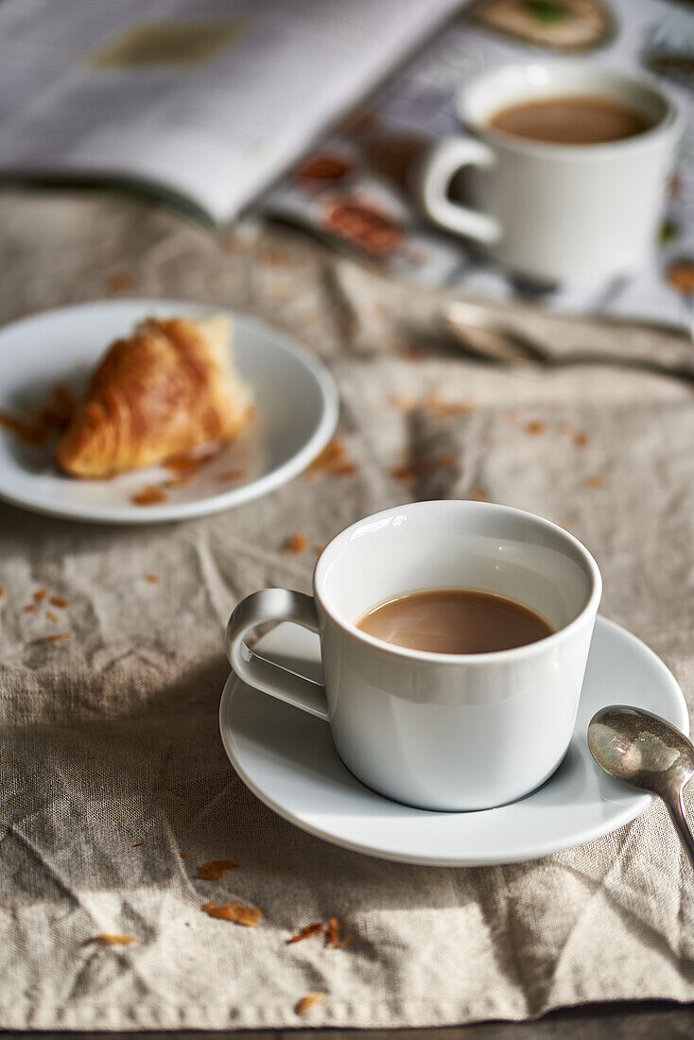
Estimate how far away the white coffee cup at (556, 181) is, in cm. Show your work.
Edges: (419, 174), (671, 174)
Physical size: about 8.0 cm
Apparent size = 671 - 419 = 252 px
Focal length: about 2620 px
Distance from the camera = focal length * physical size / apparent size = 2620 * 8.0 / 252 = 83.2 cm
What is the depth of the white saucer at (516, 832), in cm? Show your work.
Edges: (221, 741), (687, 729)
Physical size: about 11.1 cm
Apparent size = sqrt((687 - 221)^2 + (741 - 729)^2) = 466 px
Distance from the camera = focal length * physical size / apparent size = 2620 * 11.1 / 466 = 62.4 cm
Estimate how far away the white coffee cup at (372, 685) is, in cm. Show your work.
Edges: (226, 655), (589, 655)
Physical size: about 8.6 cm
Apparent size = 589 - 226 = 363 px
Distance from the camera = focal length * physical size / apparent size = 2620 * 8.6 / 363 = 62.1 cm
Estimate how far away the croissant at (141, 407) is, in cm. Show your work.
Edges: (72, 412), (251, 411)
Physical size: about 5.1 cm
Apparent size = sqrt((251 - 72)^2 + (412 - 411)^2) = 179 px
Distance from the camera = focal length * physical size / apparent size = 2620 * 5.1 / 179 = 74.6 cm
